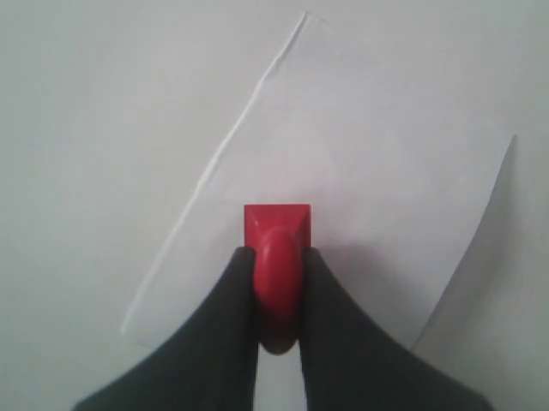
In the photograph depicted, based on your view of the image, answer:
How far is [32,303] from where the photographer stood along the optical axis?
164 millimetres

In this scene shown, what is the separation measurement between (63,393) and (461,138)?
0.586ft

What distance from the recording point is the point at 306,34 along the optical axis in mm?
159

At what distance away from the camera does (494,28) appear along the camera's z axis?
153 mm

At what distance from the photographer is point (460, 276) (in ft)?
0.510

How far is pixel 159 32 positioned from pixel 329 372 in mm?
140

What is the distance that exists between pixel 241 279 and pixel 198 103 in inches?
3.26

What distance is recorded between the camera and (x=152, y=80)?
0.532 feet

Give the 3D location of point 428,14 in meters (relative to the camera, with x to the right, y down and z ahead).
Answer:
(0.056, -0.063, 0.154)

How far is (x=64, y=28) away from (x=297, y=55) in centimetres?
9.0

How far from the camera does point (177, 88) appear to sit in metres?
0.161

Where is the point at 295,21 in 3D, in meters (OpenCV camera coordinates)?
(0.008, -0.062, 0.159)

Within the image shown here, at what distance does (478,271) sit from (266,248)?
0.092 meters

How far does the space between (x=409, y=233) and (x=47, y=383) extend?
0.149m

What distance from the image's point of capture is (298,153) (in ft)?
0.521

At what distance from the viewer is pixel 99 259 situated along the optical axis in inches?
6.41

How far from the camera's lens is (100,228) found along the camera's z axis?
16.3 centimetres

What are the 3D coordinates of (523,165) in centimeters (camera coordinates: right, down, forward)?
(9.0, -0.8, 15.4)
